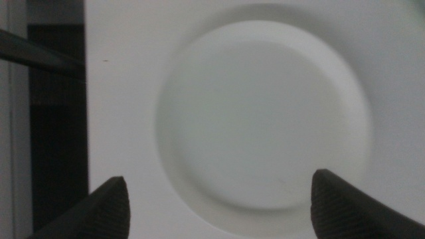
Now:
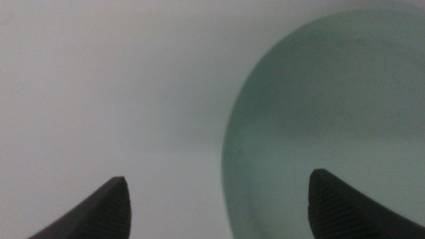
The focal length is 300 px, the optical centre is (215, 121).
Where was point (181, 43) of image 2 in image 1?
out of view
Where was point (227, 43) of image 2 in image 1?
out of view
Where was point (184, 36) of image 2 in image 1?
out of view
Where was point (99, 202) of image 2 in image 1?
on the gripper
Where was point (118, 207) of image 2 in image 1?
on the gripper
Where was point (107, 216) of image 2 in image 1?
on the gripper
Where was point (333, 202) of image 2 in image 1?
on the gripper
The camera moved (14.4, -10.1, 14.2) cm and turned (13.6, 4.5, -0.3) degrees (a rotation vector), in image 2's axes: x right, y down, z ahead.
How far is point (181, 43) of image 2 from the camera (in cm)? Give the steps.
Match in image 1: out of view, so can't triangulate
Depth by eye: about 18.0 cm
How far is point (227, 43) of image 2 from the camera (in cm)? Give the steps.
Match in image 1: out of view, so can't triangulate
Depth by eye: about 18.3 cm
